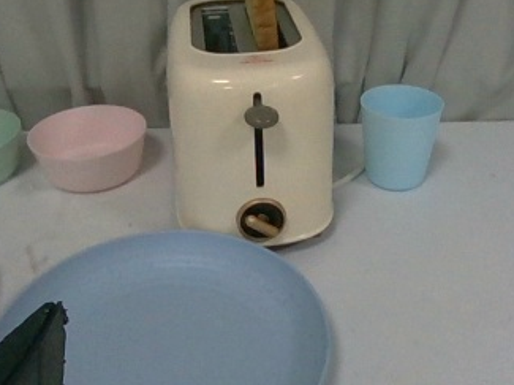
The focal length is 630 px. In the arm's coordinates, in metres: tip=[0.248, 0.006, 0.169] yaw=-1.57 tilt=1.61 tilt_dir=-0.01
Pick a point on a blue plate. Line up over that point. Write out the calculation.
Blue plate: at (174, 355)
Where the gripper would land: below the picture
Gap right in the picture ≈ -0.063 m
Gap up in the picture ≈ 0.242 m
Picture right, in the arm's axes = (cos(yaw), sin(yaw)) = (cos(-1.57), sin(-1.57)) = (0.001, -1.000)
Picture up, in the arm's axes = (-sin(yaw), cos(yaw)) = (1.000, 0.001)
Move = gap right × picture right + gap up × picture up = -0.063 × (0.001, -1.000) + 0.242 × (1.000, 0.001) = (0.242, 0.063) m
New position = tip + move = (0.248, 0.006) + (0.242, 0.063) = (0.490, 0.069) m
Distance to move = √(0.242² + 0.063²) = 0.250 m
Already lined up (within 0.02 m)? 0.250 ≥ 0.02, so no
